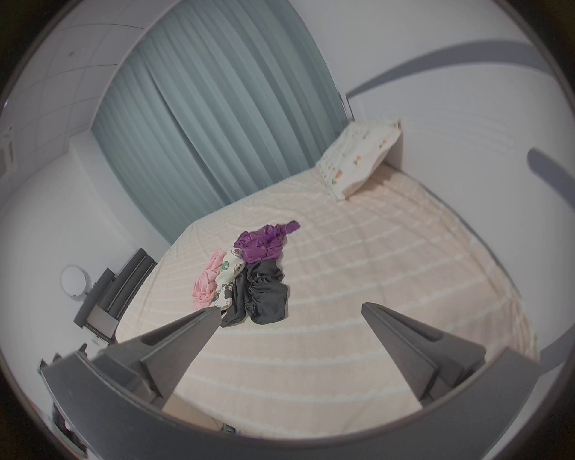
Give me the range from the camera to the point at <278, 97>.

It's 114.6 centimetres away.

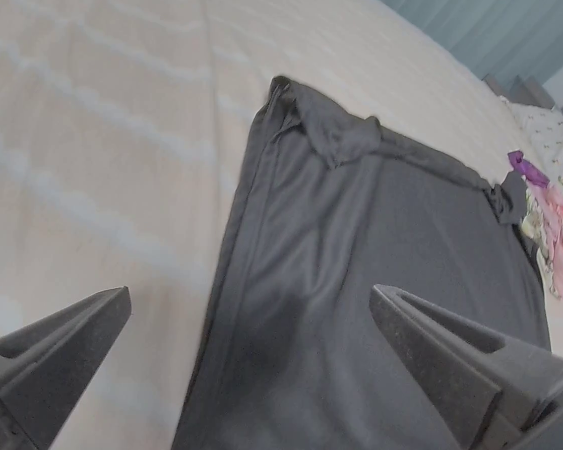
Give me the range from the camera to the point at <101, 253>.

It's 13.2 centimetres away.

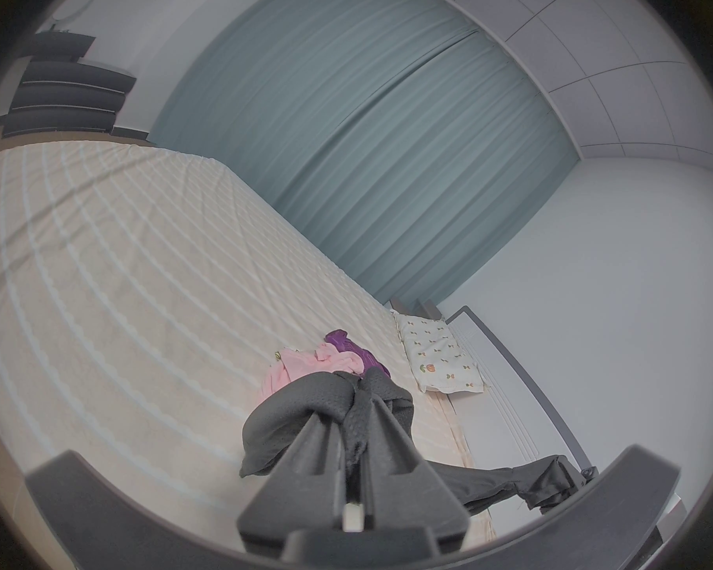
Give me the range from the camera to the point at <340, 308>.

It's 90.7 centimetres away.

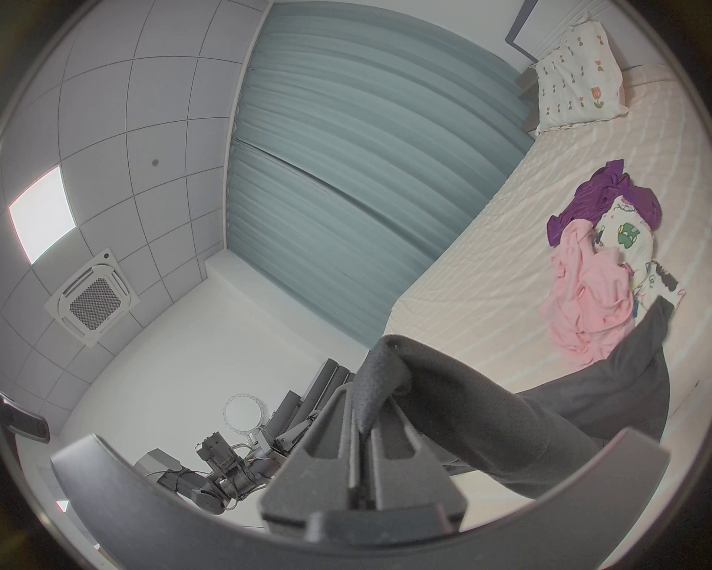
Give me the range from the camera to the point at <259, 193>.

It's 196.7 centimetres away.

